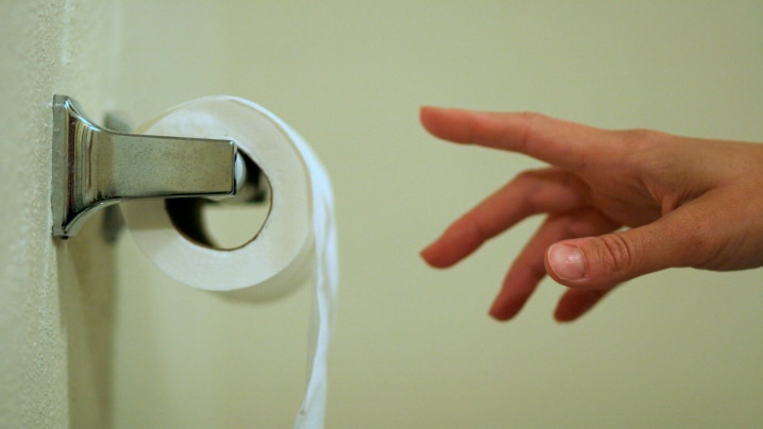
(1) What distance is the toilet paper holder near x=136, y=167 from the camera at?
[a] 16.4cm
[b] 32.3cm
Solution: b
